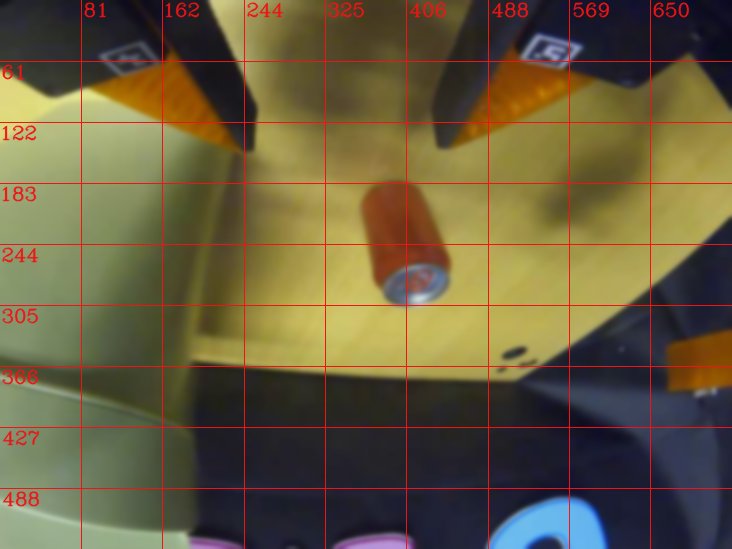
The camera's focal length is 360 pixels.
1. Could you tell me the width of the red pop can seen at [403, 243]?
5.9 cm
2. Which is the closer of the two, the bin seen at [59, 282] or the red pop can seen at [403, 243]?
the bin
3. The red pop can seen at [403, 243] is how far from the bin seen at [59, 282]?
22.1 cm
